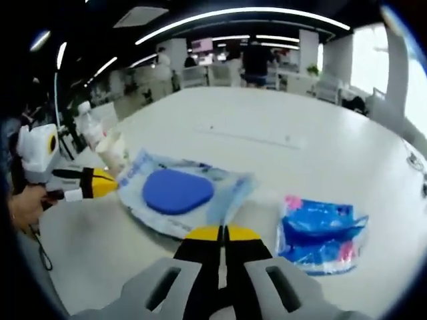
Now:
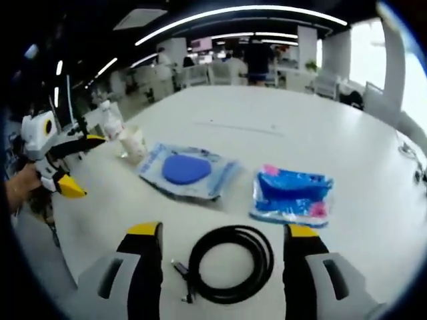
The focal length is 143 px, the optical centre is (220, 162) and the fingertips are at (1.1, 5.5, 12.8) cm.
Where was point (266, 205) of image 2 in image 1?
[289, 253]
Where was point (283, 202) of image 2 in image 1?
[309, 247]
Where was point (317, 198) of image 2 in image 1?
[347, 238]
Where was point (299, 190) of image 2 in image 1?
[330, 233]
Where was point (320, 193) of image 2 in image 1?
[351, 233]
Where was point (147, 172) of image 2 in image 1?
[123, 189]
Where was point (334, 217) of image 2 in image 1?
[364, 259]
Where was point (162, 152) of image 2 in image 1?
[147, 164]
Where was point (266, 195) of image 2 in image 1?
[289, 241]
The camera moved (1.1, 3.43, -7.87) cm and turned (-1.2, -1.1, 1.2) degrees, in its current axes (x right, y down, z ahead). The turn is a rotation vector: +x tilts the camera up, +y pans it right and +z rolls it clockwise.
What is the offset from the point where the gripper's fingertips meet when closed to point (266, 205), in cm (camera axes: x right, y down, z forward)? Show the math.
Match in image 1: (289, 253)
Lens distortion: too large to triangulate
Estimated depth ≈ 20.0 cm
Right of the camera ≈ 7.0 cm
Down from the camera ≈ 6.5 cm
Offset = (right, down, depth) - fingertips = (7.0, 6.5, 20.0) - (1.1, 5.5, 12.8) = (5.9, 1.0, 7.2) cm
Between the fingers? no
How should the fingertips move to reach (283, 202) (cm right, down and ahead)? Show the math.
Match in image 1: (309, 247)
Lens distortion: too large to triangulate
Estimated depth ≈ 20.0 cm
Right of the camera ≈ 9.9 cm
Down from the camera ≈ 6.1 cm
Offset = (right, down, depth) - fingertips = (9.9, 6.1, 20.0) - (1.1, 5.5, 12.8) = (8.8, 0.6, 7.2) cm
Between the fingers? no
